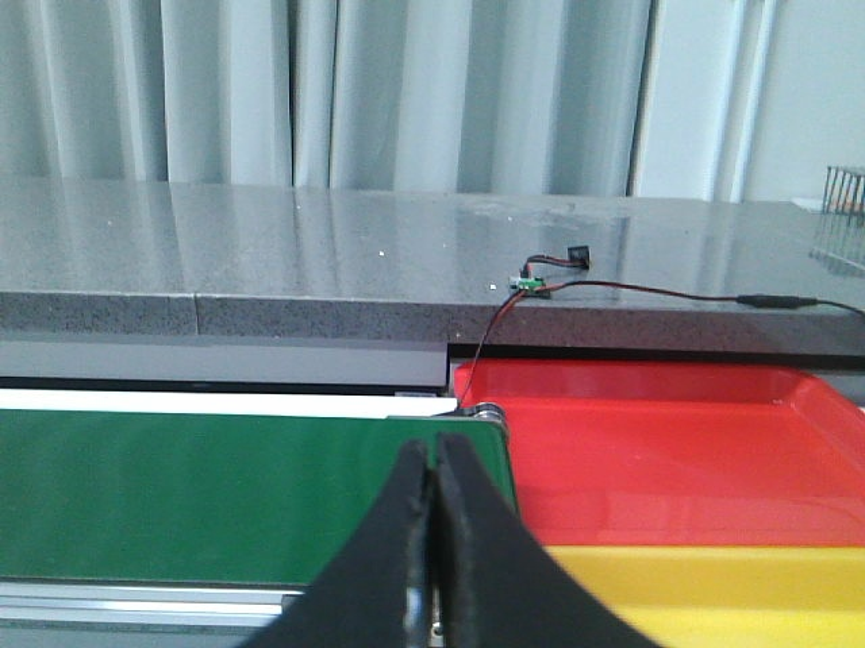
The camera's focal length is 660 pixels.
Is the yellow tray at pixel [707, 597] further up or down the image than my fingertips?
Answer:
down
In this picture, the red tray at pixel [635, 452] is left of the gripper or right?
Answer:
right
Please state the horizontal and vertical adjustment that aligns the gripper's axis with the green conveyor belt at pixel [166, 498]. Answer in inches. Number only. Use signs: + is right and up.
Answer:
(-5, -6)
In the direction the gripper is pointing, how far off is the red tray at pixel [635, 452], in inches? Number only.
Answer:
14
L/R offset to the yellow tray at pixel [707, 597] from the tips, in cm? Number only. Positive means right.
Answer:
15
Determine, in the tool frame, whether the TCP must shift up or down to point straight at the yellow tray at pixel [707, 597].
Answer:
down
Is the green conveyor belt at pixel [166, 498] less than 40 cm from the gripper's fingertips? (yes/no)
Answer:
yes
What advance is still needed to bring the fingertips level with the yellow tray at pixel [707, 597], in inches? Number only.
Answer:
8
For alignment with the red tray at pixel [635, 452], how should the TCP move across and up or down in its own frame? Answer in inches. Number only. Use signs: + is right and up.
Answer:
(6, -9)
